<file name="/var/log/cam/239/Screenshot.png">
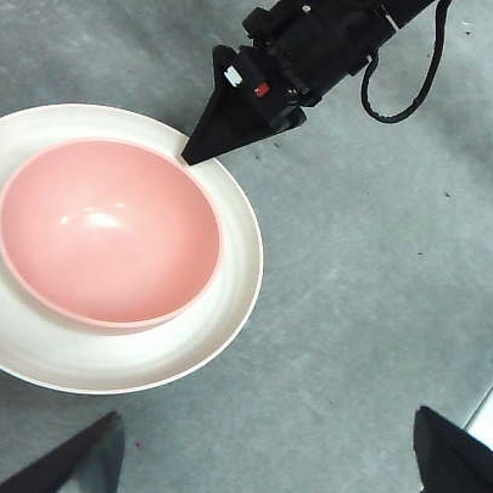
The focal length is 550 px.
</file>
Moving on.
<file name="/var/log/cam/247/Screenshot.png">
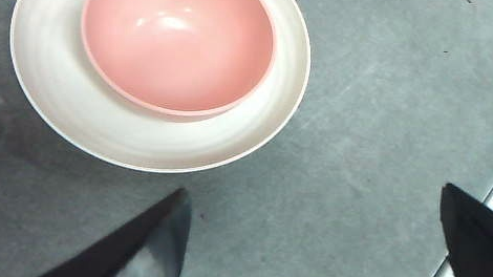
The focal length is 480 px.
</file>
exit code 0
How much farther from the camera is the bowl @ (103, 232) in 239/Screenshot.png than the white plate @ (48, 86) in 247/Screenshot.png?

8.4 centimetres

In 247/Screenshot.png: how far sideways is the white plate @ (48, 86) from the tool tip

Left by 15.7 centimetres

